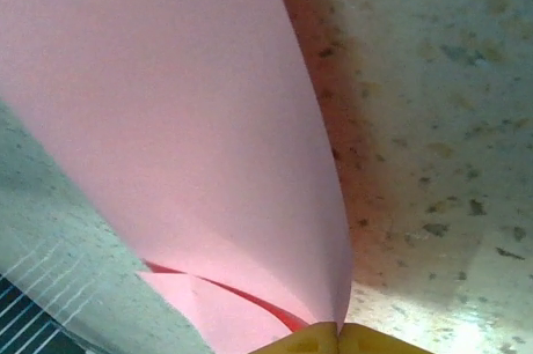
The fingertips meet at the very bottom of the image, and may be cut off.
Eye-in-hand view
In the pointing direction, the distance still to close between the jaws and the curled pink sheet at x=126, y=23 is 10 mm.
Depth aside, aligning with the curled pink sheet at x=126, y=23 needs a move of 36 mm left and 62 mm up.
